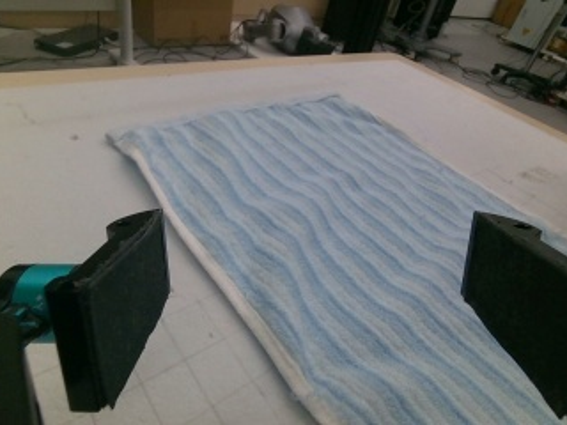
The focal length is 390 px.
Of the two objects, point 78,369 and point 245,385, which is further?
point 245,385

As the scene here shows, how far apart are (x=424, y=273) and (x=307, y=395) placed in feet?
0.374

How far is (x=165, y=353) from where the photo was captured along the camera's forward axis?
168 mm

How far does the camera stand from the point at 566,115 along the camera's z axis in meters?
2.804

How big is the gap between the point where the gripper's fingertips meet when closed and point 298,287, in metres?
0.105

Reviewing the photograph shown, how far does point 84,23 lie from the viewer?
81.65 inches

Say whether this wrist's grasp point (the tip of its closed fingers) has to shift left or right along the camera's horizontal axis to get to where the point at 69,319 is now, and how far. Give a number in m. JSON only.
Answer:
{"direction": "left", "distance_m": 0.043}

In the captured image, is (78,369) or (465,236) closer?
(78,369)

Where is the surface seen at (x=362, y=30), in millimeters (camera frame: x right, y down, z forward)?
(296, -684, 1445)

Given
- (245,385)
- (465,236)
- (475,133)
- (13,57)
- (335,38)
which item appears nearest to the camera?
(245,385)

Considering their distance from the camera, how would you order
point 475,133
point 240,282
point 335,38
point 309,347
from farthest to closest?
point 335,38
point 475,133
point 240,282
point 309,347

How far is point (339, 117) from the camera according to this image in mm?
399

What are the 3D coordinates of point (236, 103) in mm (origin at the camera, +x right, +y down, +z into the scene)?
(-46, -107, 376)

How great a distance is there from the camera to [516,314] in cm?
8.1

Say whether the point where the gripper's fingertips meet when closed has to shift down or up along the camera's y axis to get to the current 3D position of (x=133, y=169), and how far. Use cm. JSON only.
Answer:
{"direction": "up", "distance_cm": 3.8}

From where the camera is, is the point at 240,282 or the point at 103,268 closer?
the point at 103,268

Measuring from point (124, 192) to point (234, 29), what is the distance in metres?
2.621

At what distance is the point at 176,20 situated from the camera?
7.271 feet

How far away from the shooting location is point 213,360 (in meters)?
0.170

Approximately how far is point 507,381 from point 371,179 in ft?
0.564

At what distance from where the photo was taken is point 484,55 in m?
3.615

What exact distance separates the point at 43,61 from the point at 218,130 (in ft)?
6.364

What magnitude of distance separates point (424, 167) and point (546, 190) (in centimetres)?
12.5

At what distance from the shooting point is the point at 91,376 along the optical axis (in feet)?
0.215

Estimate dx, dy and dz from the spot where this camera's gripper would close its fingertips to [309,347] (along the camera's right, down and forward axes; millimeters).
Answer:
(4, 58, 71)

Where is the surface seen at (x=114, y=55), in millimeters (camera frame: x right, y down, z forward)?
(-853, -791, 1917)

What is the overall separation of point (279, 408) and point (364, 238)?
0.130m
